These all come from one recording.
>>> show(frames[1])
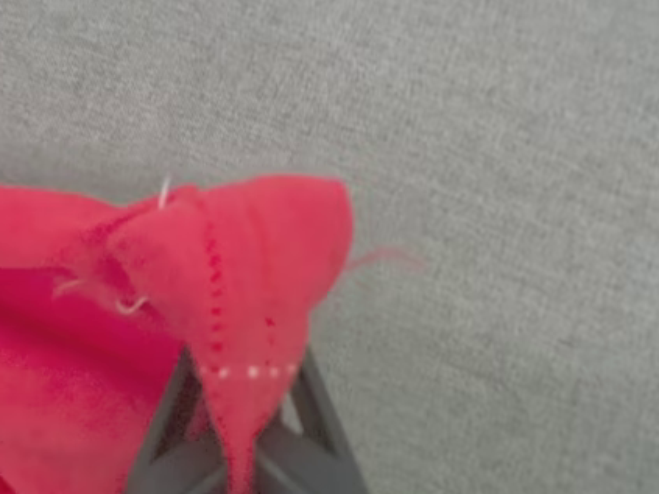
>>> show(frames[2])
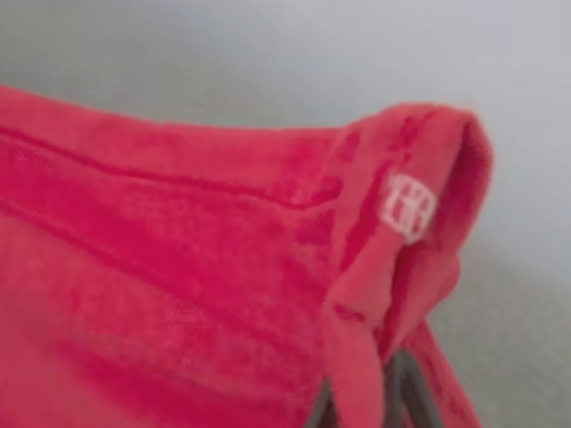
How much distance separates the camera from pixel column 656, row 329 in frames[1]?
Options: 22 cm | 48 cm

22 cm

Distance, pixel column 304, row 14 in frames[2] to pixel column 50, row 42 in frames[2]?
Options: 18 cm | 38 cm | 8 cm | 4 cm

18 cm

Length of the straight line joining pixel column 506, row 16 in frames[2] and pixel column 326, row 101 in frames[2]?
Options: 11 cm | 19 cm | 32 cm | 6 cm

19 cm

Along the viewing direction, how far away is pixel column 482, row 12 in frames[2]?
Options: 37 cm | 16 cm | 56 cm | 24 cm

37 cm

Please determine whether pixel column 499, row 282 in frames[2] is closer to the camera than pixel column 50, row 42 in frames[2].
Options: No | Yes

Yes

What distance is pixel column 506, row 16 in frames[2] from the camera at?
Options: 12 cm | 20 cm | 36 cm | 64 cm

36 cm

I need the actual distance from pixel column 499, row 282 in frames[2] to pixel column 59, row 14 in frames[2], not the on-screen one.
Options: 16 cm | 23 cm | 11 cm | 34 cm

34 cm

